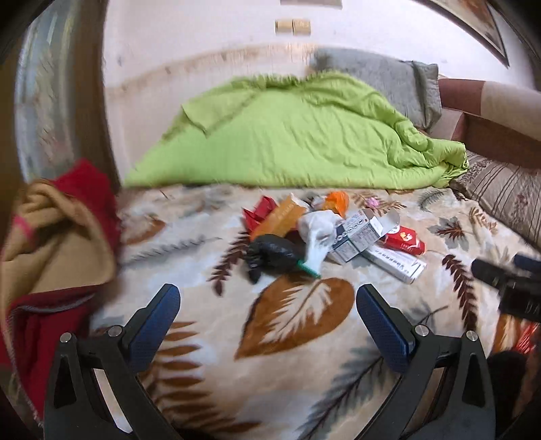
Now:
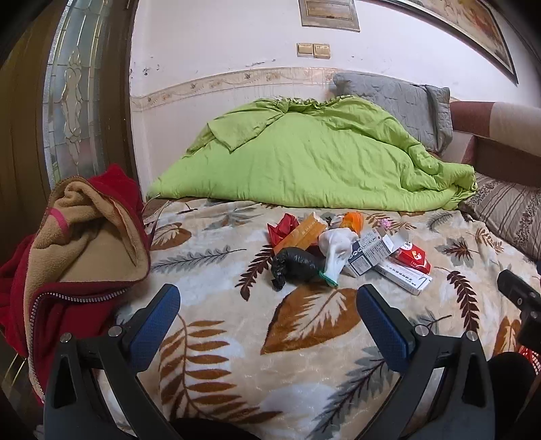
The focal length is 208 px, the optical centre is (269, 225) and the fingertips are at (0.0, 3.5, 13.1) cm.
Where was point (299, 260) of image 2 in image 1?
[275, 249]
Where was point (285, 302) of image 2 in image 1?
[263, 297]
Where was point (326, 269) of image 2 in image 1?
[306, 259]
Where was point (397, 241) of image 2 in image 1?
[386, 223]
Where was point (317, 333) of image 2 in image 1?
[298, 333]
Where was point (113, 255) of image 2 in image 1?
[81, 258]
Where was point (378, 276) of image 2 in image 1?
[366, 262]
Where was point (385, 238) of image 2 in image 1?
[373, 220]
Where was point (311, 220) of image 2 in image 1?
[288, 203]
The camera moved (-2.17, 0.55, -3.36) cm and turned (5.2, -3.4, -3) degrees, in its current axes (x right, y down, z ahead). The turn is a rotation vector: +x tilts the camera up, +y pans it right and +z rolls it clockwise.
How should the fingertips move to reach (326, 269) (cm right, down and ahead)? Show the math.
In image 1: (306, 259)
Lens distortion: too large to triangulate
Depth by eye ≈ 27.5 cm
Right of the camera ≈ 7.9 cm
Down from the camera ≈ 6.1 cm
Offset = (right, down, depth) − fingertips = (7.9, 6.1, 27.5) − (0.0, 3.5, 13.1) = (7.9, 2.6, 14.4) cm
If I closed now, would that point be between the fingertips? no
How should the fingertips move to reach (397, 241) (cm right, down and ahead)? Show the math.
In image 1: (386, 223)
Lens distortion: too large to triangulate
Depth by eye ≈ 29.5 cm
Right of the camera ≈ 21.1 cm
Down from the camera ≈ 2.6 cm
Offset = (right, down, depth) − fingertips = (21.1, 2.6, 29.5) − (0.0, 3.5, 13.1) = (21.1, -0.9, 16.4) cm
If I closed now, would that point be between the fingertips? no
